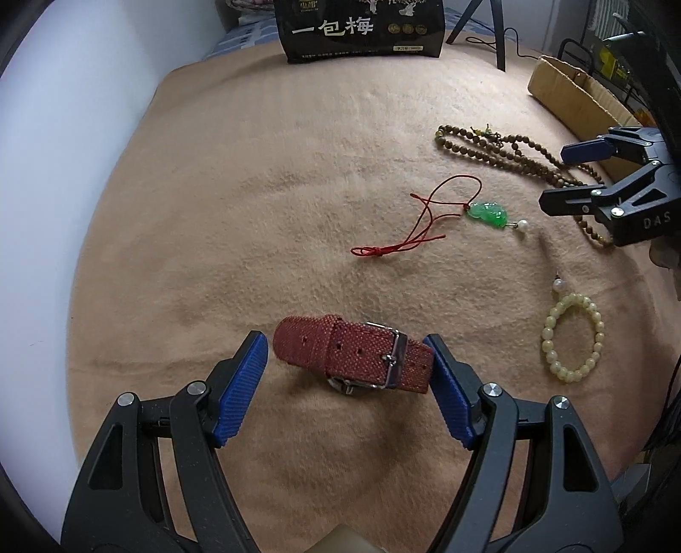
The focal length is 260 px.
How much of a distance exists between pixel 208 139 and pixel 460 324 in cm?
26.7

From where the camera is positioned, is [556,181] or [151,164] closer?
[556,181]

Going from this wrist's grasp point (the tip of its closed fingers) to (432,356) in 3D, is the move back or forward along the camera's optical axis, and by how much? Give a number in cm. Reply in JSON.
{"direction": "back", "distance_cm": 3.7}

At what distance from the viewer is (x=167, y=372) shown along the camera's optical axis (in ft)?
0.416

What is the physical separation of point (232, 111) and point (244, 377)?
276mm

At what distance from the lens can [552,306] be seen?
125mm

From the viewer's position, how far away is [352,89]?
0.233 meters

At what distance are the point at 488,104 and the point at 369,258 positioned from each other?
0.783 feet

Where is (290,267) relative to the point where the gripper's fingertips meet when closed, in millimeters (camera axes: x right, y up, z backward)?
(-29, 36, -19)

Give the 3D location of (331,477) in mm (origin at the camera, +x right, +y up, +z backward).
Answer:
(-5, -104, -101)

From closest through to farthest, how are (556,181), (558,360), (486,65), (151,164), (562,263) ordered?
1. (558,360)
2. (562,263)
3. (556,181)
4. (151,164)
5. (486,65)

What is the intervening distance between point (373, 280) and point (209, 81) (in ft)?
1.341

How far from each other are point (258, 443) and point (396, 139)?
22.7cm

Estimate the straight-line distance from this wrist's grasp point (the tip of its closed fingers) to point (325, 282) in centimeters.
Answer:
3.1

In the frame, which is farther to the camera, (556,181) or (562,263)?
(556,181)

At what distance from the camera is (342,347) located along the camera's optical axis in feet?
0.265

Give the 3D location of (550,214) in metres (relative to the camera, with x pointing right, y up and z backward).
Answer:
(0.143, 0.037, -0.135)

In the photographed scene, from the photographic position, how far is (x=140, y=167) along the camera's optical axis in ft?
0.707

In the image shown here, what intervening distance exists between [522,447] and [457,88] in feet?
1.114

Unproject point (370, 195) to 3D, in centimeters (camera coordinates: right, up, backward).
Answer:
(1.8, 4.8, -16.6)

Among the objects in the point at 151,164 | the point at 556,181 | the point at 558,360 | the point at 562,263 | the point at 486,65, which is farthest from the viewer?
the point at 486,65

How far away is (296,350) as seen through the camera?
0.087 meters

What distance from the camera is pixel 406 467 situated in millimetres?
100

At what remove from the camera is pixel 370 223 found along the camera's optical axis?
15.7cm

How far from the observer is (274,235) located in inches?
6.27

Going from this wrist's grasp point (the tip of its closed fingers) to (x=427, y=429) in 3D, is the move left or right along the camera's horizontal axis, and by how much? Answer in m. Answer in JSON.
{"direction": "right", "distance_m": 0.043}
